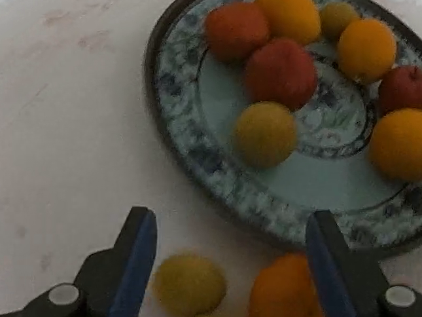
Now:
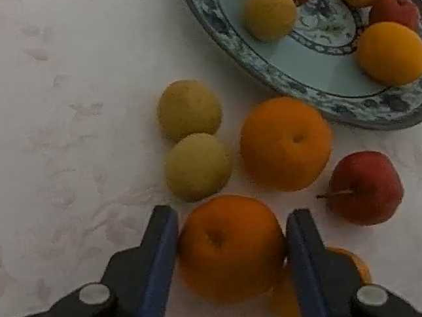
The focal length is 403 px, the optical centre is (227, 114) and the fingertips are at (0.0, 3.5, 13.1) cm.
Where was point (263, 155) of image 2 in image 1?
out of view
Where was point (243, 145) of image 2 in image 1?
out of view
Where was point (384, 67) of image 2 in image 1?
[403, 166]
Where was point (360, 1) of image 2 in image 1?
[367, 79]
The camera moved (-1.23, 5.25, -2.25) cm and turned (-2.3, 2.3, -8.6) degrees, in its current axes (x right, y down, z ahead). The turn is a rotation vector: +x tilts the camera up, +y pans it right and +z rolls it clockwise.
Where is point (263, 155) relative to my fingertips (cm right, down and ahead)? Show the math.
In image 1: out of view, so can't triangulate
Estimated depth ≈ 14.0 cm
Right of the camera = (x - centre x) × depth / focal length = (263 - 227) × 14.0 / 403 = 1.3 cm
Down from the camera = (y - centre y) × depth / focal length = (155 - 114) × 14.0 / 403 = 1.4 cm
From the fingertips = (right, down, depth) - fingertips = (1.3, 1.4, 14.0) - (0.0, 3.5, 13.1) = (1.3, -2.1, 0.9) cm
Between the fingers? maybe
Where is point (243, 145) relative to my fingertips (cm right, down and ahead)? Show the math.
In image 1: out of view, so can't triangulate
Estimated depth ≈ 14.7 cm
Right of the camera = (x - centre x) × depth / focal length = (243 - 227) × 14.7 / 403 = 0.6 cm
Down from the camera = (y - centre y) × depth / focal length = (145 - 114) × 14.7 / 403 = 1.1 cm
From the fingertips = (right, down, depth) - fingertips = (0.6, 1.1, 14.7) - (0.0, 3.5, 13.1) = (0.6, -2.4, 1.6) cm
Between the fingers? no
